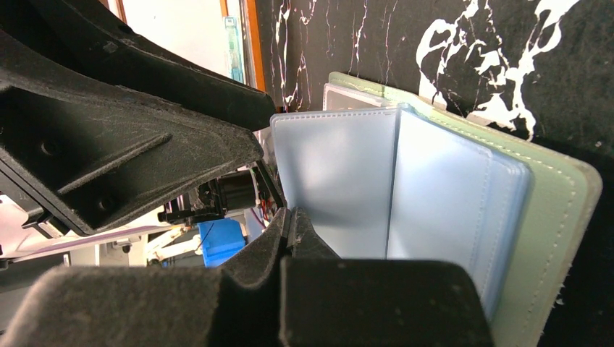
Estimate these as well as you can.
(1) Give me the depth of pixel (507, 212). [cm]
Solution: Pixel (507, 212) sits about 8.4cm away.
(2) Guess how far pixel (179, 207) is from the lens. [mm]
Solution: Roughly 423mm.
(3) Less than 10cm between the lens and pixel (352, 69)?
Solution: No.
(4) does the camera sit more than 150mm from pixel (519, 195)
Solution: No.
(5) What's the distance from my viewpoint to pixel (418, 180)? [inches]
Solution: Its depth is about 4.7in.
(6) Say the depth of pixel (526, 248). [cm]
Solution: Roughly 8.4cm.
